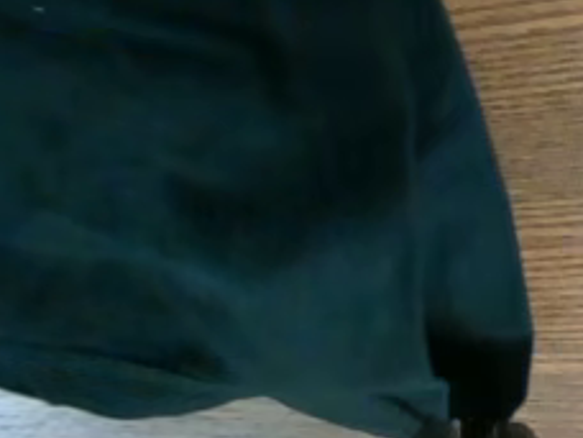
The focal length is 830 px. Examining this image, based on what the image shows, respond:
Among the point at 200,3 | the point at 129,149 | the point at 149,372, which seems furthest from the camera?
the point at 149,372

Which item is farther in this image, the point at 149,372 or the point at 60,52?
the point at 149,372

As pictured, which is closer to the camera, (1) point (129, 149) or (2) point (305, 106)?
(2) point (305, 106)

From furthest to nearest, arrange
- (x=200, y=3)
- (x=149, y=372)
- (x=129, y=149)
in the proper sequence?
1. (x=149, y=372)
2. (x=129, y=149)
3. (x=200, y=3)

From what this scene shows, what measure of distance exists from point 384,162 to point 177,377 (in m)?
0.08

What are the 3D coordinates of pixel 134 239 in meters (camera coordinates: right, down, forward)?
(-0.032, 0.004, 0.187)

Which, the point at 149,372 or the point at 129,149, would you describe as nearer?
the point at 129,149

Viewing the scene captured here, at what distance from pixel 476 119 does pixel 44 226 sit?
9.9 cm

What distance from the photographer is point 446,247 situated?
0.16m

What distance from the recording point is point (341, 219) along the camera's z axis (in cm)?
16.3

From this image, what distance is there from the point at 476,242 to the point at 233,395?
7.6 cm

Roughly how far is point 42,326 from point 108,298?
0.02 meters

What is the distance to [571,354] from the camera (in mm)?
173

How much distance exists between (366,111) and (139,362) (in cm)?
8.8

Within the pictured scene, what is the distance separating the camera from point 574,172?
15.2 cm

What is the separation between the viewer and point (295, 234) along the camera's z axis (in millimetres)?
167

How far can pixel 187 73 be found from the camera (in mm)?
163

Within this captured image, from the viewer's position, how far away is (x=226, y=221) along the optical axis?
173 mm

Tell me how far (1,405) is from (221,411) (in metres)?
0.07

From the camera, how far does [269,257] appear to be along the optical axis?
0.17 metres

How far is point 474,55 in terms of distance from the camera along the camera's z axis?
0.487ft

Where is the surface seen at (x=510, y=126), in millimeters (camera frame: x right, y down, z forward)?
(41, -17, 153)

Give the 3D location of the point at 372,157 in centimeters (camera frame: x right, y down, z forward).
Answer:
(1.6, -1.2, 15.6)
